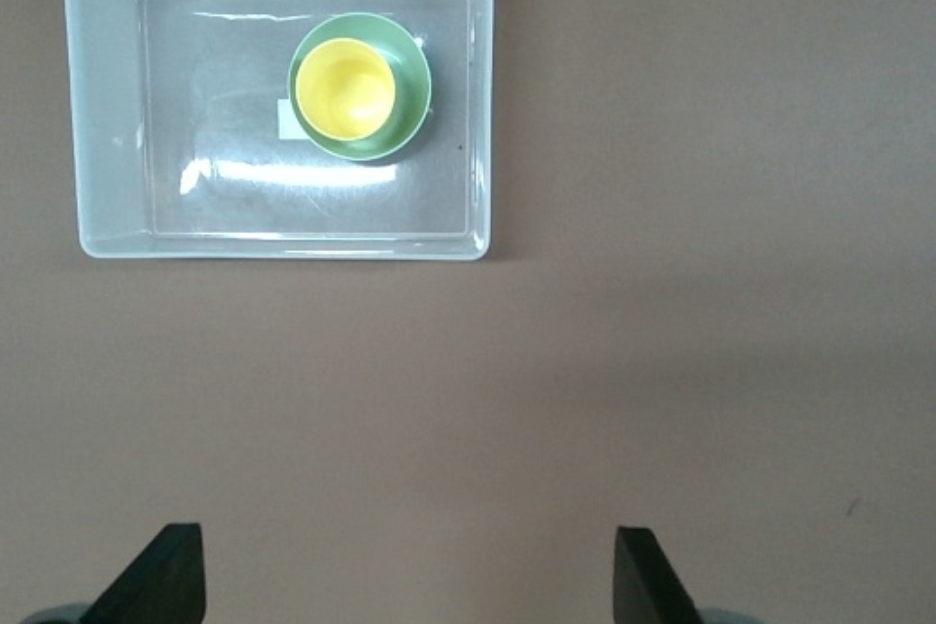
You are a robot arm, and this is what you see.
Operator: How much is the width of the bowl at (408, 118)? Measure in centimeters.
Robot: About 12 cm across.
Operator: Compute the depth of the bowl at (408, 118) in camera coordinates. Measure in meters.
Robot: The bowl at (408, 118) sits about 0.58 m away.
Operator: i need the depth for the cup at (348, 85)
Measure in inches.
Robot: Somewhere near 22 in.
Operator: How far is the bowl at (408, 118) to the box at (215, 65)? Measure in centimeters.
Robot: Roughly 19 cm.
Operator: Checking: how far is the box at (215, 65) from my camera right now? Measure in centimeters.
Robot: Approximately 62 cm.
